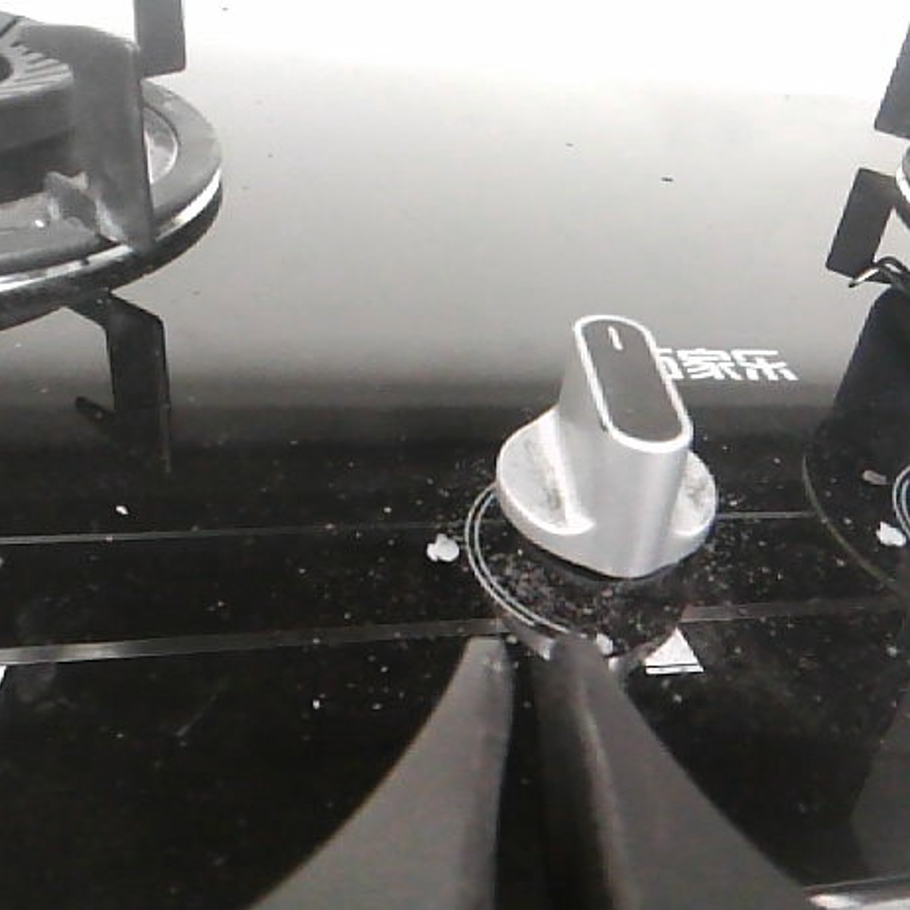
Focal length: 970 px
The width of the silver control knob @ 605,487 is 4 centimeters.
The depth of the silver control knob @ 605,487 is 17 centimeters.
